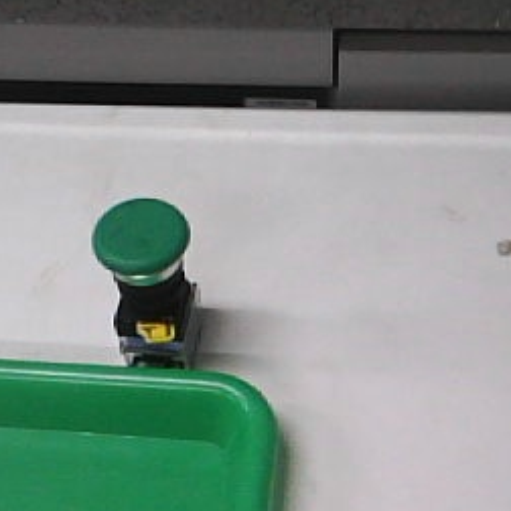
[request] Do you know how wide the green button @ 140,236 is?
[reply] 4 centimeters.
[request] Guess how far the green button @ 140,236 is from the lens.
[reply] 39 centimeters.
